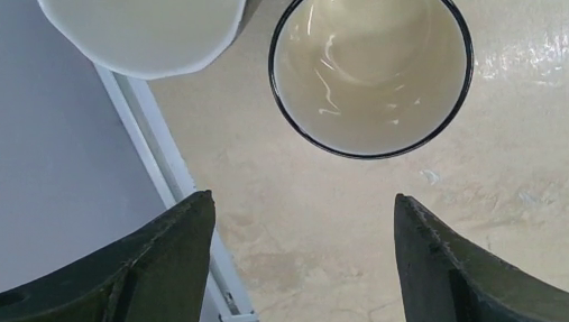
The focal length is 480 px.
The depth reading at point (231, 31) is 18.0 centimeters.
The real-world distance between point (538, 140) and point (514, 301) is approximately 26.9 centimeters.
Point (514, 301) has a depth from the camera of 7.0 centimeters.
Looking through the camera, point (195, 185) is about 36.2 centimeters away.
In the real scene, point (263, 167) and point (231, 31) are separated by 17.4 centimeters, point to point.
